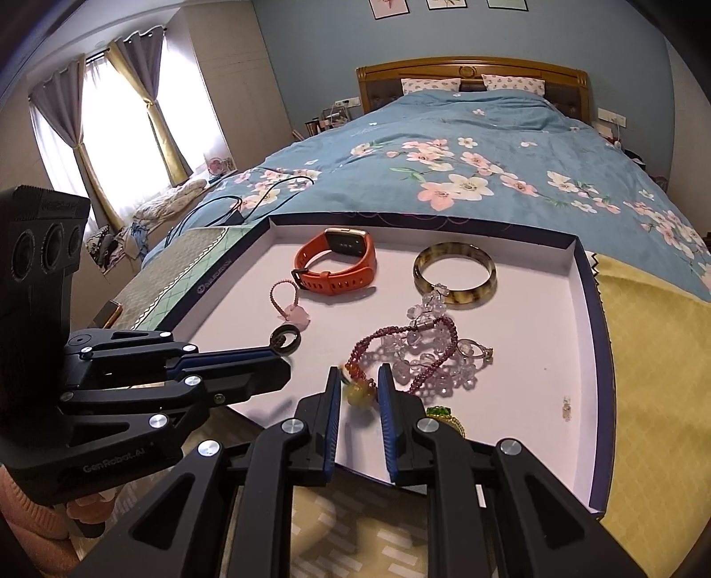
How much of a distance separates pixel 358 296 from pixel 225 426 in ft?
0.424

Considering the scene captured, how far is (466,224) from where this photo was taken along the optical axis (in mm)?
195

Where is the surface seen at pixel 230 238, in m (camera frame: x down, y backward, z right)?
(-0.094, -0.336, -0.172)

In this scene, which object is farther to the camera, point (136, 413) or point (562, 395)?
point (562, 395)

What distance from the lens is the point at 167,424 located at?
69 millimetres

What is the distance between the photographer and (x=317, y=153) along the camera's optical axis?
1003 millimetres

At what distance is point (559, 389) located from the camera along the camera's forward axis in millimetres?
116

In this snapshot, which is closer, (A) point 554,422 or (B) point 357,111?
(A) point 554,422

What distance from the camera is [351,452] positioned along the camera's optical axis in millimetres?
123

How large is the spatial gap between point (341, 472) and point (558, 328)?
0.510 feet

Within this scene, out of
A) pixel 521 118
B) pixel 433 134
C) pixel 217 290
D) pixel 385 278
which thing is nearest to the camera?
pixel 385 278

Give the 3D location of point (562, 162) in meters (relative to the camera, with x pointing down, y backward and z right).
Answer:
(-0.452, -0.574, 0.638)

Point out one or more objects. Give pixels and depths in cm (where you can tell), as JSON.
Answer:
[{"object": "orange smartwatch", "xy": [337, 260], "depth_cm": 23.7}, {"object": "tortoiseshell bangle", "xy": [454, 274]}, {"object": "purple bead bracelet", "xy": [400, 345]}]

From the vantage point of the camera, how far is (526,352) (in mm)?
137

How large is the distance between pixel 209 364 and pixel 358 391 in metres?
0.076

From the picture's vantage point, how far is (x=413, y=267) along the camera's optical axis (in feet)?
0.644

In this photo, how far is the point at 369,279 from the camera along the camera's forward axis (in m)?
0.202

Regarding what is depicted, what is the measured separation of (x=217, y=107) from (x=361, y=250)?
2.515 meters
